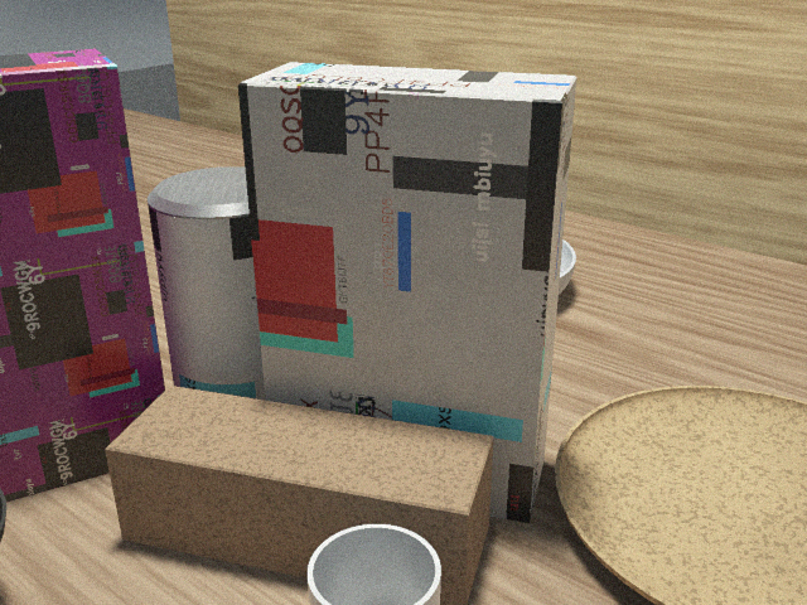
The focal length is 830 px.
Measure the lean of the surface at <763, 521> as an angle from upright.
~90°

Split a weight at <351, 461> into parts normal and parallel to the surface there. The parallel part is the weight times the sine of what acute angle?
~0°

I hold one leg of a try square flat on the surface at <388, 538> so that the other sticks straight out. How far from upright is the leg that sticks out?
~90°

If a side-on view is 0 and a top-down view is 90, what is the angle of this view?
~25°

